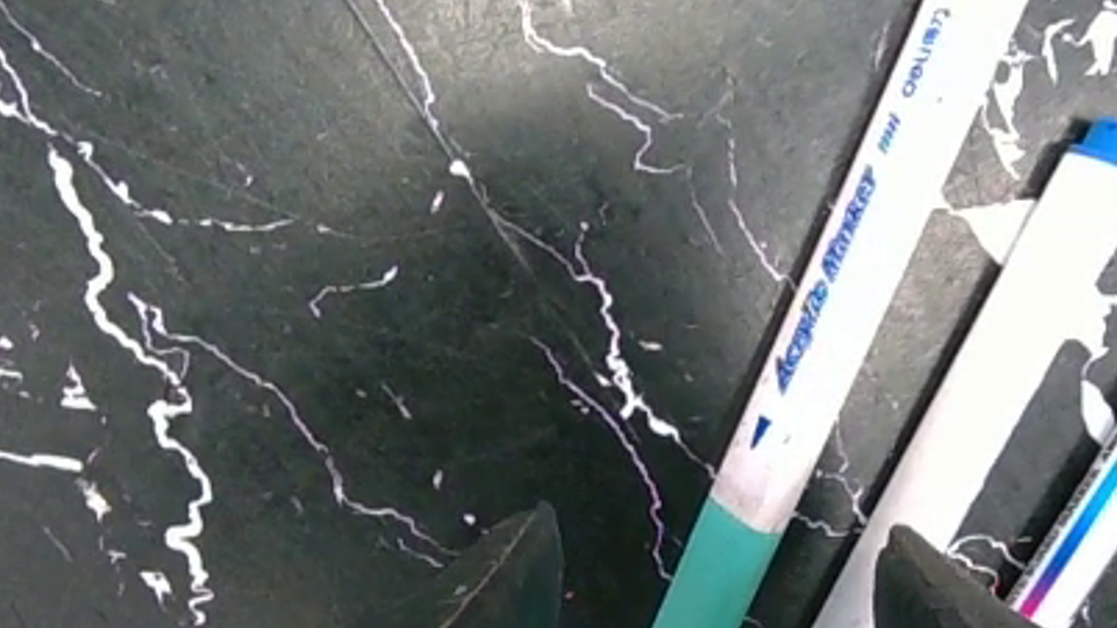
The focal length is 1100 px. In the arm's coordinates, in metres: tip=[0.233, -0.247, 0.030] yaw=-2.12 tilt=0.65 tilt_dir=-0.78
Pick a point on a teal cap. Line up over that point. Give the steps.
Teal cap: pixel (723, 568)
Going straight down, the gripper lands at: (699, 517)
Gap right in the picture ≈ 0.003 m
Gap up in the picture ≈ -0.007 m
Picture right, in the arm's axes = (cos(yaw), sin(yaw)) = (cos(-2.12), sin(-2.12)) = (-0.522, -0.853)
Picture up, in the arm's axes = (-sin(yaw), cos(yaw)) = (0.853, -0.522)
Move = gap right × picture right + gap up × picture up = 0.003 × (-0.522, -0.853) + (-0.007) × (0.853, -0.522) = (-0.008, 0.001) m
Target = tip + move = (0.233, -0.247) + (-0.008, 0.001) = (0.225, -0.246) m
Distance to move = √((-0.008)² + 0.001²) = 0.008 m
Lined up before moving (within 0.02 m)? 0.008 < 0.02, so yes
